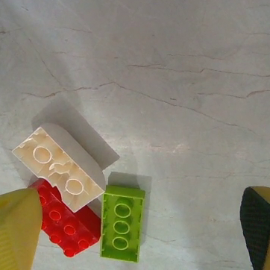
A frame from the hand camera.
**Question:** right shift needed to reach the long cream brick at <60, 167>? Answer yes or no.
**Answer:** no

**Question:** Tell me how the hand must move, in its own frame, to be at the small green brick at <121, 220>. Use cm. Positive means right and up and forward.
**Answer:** (-1.3, -11.4, 9.0)

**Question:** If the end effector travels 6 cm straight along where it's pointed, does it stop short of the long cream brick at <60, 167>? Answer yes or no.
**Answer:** yes

